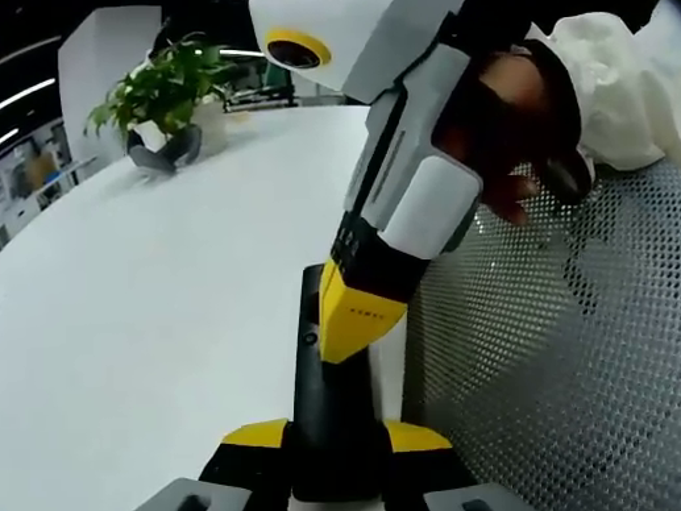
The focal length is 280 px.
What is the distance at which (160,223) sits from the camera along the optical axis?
29.8cm

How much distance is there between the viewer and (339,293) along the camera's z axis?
0.092 metres

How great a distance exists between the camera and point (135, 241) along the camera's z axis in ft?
0.877

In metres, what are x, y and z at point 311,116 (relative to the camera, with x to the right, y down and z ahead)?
(-0.109, -0.533, 0.969)

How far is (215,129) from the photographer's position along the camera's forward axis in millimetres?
568

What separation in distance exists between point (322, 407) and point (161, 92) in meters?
0.665

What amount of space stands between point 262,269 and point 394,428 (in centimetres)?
16.3

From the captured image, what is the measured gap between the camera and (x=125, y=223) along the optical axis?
31.3cm

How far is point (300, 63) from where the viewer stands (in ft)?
0.312

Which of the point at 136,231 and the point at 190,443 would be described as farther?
the point at 136,231

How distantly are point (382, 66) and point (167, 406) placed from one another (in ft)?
0.634

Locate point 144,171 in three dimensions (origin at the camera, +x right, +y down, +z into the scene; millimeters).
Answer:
(-403, -184, 455)

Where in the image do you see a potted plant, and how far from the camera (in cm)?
(167, 102), 46.1 cm

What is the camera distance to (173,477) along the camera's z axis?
0.085 metres

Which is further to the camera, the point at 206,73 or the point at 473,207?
the point at 206,73

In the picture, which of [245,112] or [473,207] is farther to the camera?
[245,112]

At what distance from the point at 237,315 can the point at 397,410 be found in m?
0.118

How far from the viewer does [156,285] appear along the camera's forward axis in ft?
0.666
